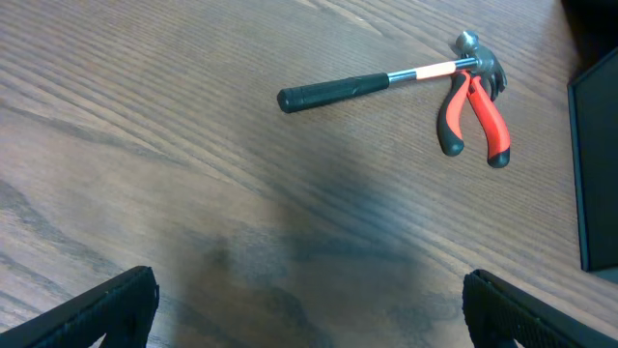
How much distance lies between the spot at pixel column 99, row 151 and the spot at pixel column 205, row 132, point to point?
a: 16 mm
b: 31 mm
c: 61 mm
c
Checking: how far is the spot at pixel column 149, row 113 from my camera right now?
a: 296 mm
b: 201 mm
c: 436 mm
b
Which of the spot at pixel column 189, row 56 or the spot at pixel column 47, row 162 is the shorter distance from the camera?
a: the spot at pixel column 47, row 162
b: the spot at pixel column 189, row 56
a
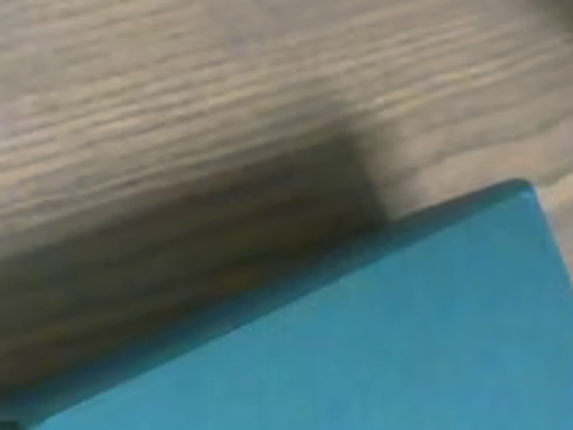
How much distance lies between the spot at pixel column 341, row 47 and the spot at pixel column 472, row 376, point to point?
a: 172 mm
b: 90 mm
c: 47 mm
a
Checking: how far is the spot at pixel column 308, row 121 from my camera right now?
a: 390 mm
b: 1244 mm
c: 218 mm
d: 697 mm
a
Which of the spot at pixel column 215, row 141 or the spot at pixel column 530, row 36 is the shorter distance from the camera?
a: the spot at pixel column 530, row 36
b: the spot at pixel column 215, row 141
b
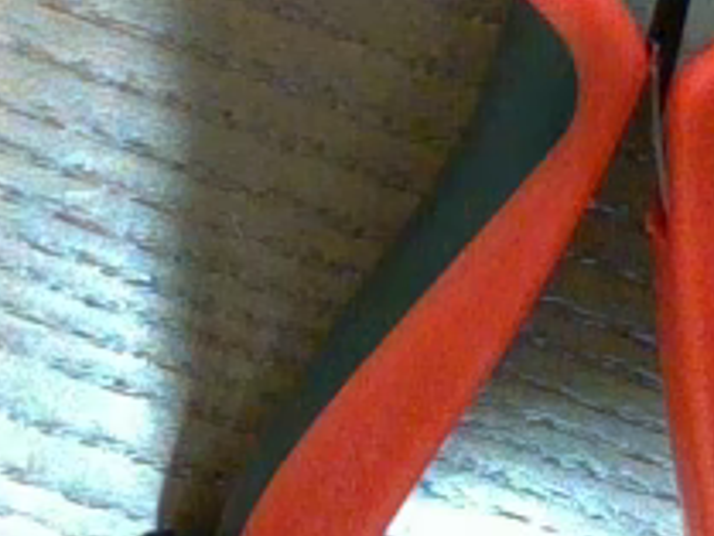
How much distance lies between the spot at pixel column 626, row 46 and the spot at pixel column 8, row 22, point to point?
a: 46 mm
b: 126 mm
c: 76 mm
a
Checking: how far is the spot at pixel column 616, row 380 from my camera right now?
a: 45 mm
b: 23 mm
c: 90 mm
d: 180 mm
c
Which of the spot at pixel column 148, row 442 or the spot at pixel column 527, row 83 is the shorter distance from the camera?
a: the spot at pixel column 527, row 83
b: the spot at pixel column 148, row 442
a
